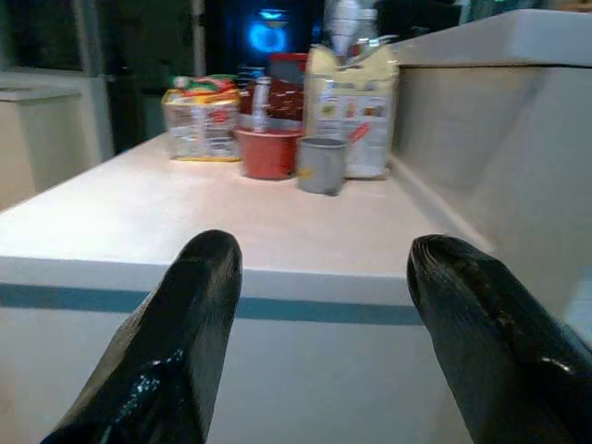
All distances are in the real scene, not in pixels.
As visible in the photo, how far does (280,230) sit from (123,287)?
18.6 centimetres

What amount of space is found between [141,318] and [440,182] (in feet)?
1.637

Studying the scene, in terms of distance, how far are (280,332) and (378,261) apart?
0.132 metres

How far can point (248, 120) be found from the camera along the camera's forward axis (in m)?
0.757

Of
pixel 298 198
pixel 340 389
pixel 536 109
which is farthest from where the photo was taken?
pixel 298 198

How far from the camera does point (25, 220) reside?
45.3 cm

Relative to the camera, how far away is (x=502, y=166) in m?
0.352

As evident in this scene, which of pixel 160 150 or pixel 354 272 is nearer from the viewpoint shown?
pixel 354 272

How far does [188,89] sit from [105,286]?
0.546 metres

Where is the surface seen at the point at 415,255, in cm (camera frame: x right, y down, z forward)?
(3.2, 1.0, 9.9)

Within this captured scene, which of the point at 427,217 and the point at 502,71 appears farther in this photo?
the point at 427,217

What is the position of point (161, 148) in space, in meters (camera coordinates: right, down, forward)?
(-0.309, -0.160, 0.865)

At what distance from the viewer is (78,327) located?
417 millimetres

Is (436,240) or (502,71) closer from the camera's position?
(436,240)

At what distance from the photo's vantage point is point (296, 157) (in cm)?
68.3

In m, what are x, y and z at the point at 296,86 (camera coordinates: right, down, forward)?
(0.002, -0.261, 0.745)

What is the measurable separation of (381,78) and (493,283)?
0.636 meters

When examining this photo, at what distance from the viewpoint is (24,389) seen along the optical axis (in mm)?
462

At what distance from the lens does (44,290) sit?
39.8 cm

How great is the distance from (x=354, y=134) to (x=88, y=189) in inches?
17.53

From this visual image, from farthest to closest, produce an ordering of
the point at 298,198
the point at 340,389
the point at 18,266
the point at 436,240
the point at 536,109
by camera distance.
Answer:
the point at 298,198 → the point at 340,389 → the point at 18,266 → the point at 536,109 → the point at 436,240

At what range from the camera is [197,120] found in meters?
0.745

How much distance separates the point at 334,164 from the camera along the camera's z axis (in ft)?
1.957
